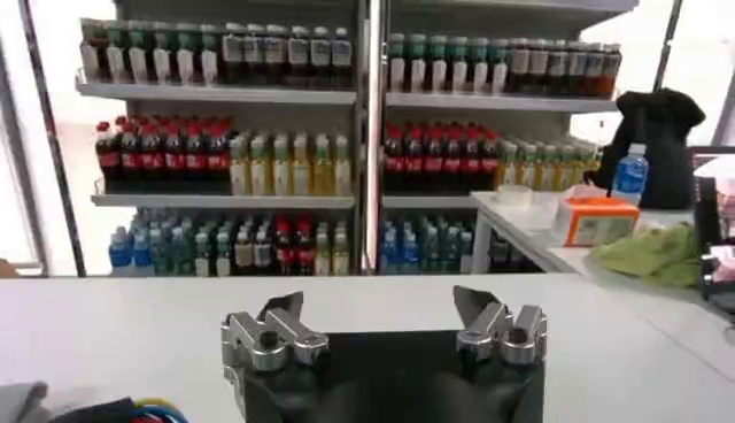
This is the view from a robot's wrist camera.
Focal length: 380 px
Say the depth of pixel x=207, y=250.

1.4 metres.

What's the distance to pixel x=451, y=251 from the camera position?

1.5 metres.

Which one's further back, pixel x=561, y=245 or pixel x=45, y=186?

Pixel x=45, y=186.

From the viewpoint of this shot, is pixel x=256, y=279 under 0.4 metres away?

Nope.

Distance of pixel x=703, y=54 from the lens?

2.0 metres.

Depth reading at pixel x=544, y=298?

0.6 metres.

